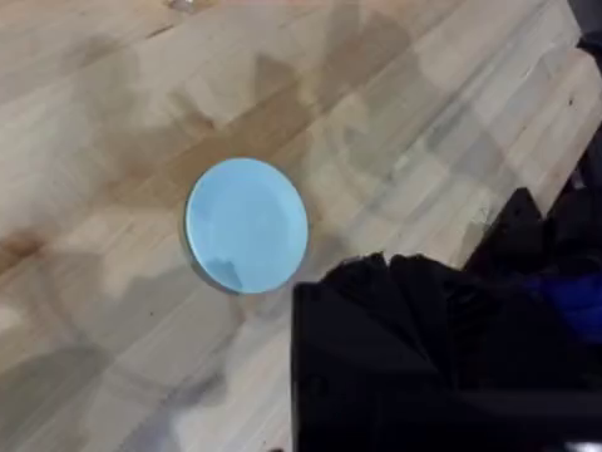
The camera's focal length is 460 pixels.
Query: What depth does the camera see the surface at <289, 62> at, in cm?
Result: 44.4 cm
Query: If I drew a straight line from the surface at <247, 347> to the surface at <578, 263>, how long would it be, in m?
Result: 0.357 m
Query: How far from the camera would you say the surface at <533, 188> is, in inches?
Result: 26.2 in
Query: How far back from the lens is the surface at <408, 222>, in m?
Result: 0.506 m
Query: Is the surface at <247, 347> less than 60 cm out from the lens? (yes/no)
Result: yes
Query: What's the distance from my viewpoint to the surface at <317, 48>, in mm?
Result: 468 mm
